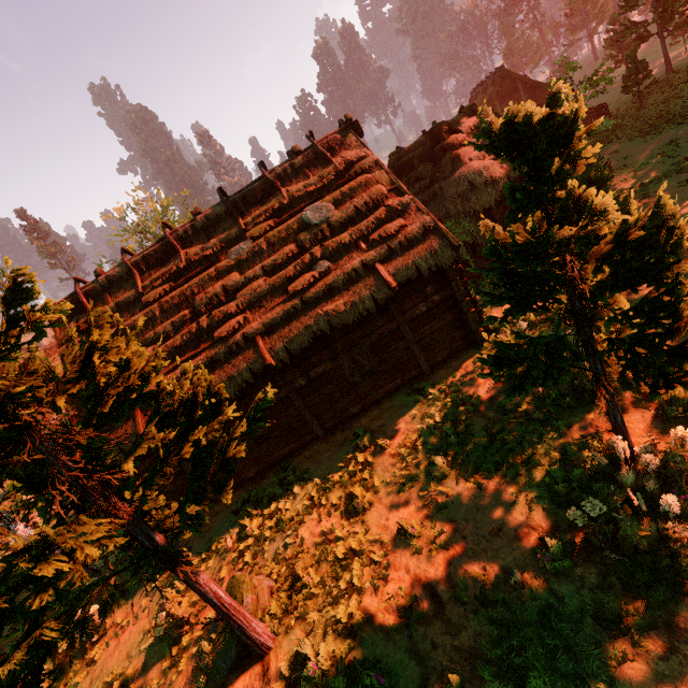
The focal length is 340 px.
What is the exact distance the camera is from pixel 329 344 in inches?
408

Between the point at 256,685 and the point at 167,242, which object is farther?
the point at 167,242

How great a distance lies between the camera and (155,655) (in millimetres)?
7652

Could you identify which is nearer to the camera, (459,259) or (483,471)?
(483,471)

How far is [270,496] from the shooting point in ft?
33.3

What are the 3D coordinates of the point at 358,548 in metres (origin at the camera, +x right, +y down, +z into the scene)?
(0.30, 4.22, 7.08)

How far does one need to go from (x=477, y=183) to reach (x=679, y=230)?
10133mm

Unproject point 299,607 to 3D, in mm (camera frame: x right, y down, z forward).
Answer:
(-818, 4837, 6305)

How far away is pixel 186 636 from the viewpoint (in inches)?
292

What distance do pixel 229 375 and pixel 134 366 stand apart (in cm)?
470

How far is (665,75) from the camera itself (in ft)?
85.5

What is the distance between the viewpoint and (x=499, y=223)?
13773 mm

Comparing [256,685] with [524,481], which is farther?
[524,481]

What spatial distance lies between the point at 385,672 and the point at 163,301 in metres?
10.7

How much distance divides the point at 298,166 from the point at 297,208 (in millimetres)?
1759

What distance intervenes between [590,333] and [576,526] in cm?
327

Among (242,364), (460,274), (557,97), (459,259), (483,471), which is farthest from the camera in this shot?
(459,259)

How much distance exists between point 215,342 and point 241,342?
2.89ft

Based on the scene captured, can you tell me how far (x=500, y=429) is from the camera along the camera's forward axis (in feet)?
26.7

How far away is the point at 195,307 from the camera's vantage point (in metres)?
10.8

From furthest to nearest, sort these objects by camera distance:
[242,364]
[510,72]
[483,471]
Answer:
1. [510,72]
2. [242,364]
3. [483,471]

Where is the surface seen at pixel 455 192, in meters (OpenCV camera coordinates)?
(4.36, -5.92, 13.48)

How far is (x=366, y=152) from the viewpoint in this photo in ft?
37.5
